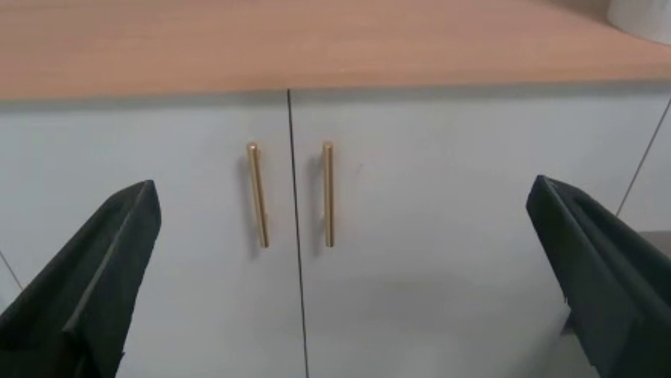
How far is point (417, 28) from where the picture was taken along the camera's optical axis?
0.598 m

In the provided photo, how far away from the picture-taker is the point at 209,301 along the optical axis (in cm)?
72.5

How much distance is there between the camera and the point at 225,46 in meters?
0.557

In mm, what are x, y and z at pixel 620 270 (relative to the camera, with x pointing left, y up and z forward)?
(-53, -15, 93)

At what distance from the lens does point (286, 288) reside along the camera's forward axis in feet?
2.356

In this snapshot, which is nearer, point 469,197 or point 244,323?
point 469,197

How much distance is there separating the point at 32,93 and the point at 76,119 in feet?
0.159

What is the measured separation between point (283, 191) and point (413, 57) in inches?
8.41

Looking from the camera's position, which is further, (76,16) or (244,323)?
(244,323)

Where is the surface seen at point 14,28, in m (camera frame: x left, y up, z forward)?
(0.408, 0.204, 0.618)

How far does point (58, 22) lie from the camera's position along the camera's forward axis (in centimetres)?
63.3

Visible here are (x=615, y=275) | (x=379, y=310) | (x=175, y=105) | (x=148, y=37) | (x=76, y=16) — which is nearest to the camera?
(x=615, y=275)

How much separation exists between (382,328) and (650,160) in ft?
1.426

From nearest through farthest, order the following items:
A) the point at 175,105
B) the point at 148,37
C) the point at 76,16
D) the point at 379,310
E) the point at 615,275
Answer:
the point at 615,275, the point at 175,105, the point at 148,37, the point at 76,16, the point at 379,310

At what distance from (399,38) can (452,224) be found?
0.801 feet

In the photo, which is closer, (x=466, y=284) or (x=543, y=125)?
(x=543, y=125)

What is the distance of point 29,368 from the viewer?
70 millimetres

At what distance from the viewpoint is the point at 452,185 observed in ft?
2.004

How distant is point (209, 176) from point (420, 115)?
25.1 cm

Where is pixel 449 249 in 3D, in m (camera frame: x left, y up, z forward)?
(-0.154, -0.082, 0.681)

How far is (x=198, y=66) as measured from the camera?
510 millimetres

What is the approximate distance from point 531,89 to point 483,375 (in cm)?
57.1

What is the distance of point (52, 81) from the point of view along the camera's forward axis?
1.605 ft
